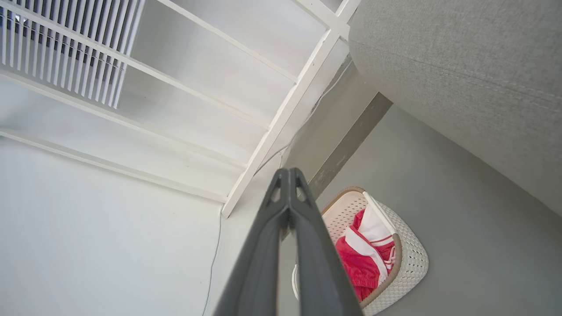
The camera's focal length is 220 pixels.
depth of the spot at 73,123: 29.5 inches
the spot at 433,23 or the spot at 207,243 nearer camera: The spot at 433,23
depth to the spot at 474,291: 13.5 inches
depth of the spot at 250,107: 39.4 inches
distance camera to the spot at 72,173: 28.7 inches
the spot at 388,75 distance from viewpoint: 12.3 inches
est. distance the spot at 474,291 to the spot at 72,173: 45.2 inches
